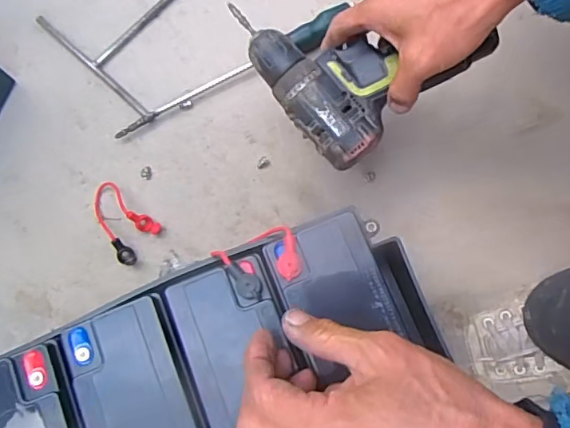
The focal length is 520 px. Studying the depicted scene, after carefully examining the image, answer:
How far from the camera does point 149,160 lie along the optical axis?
1.872 feet

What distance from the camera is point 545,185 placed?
0.55m

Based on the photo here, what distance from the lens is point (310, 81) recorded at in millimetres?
449

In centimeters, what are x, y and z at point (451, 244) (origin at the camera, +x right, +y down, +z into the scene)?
(17.4, 3.2, 54.1)

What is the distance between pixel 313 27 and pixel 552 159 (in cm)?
29.6

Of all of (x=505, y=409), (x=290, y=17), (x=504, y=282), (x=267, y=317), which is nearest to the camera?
(x=505, y=409)

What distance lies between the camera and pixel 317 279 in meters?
0.37

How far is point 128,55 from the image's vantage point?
59.7cm

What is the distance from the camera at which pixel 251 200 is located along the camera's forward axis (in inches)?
21.85

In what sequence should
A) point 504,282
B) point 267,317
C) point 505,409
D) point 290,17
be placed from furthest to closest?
1. point 290,17
2. point 504,282
3. point 267,317
4. point 505,409

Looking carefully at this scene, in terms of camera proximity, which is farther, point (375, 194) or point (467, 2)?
point (375, 194)

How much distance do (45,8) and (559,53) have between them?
1.943 feet

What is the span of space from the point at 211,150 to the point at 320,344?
323mm

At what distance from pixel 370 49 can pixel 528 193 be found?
24.3 cm

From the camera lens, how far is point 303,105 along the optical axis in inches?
17.77

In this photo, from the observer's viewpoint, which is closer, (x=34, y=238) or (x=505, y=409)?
(x=505, y=409)

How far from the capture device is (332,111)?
44.6 cm

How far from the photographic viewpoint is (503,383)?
46.7cm

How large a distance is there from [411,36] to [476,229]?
24.0cm

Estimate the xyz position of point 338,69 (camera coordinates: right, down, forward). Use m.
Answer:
(0.047, -0.126, 0.452)

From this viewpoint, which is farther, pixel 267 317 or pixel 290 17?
pixel 290 17

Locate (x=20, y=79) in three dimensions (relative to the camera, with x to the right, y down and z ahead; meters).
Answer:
(-0.304, -0.155, 0.596)

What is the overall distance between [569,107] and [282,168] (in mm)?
322
